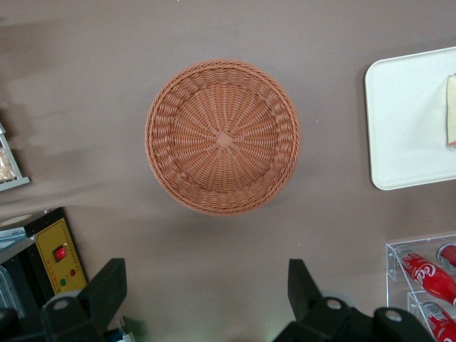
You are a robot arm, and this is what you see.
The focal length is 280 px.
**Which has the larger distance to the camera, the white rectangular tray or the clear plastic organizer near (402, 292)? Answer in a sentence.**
The clear plastic organizer is further away.

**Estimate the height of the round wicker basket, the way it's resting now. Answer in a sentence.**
It stands 5.7 cm high.

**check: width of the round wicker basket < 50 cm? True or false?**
true

